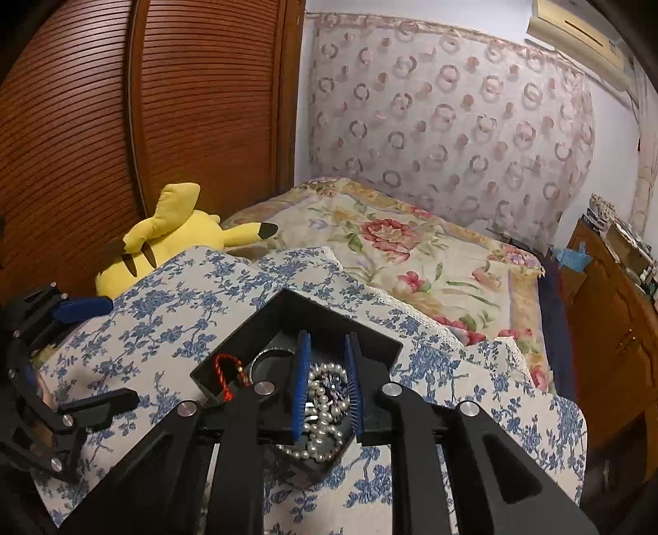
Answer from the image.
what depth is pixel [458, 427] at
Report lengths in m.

Approximately 0.059 m.

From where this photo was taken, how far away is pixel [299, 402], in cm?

Estimated at 7.6 cm.

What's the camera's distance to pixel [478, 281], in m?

It's about 0.846 m away.

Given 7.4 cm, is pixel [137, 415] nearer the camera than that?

No.

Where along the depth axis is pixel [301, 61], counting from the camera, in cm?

Looks like 151.7 cm.

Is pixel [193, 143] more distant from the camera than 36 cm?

Yes.

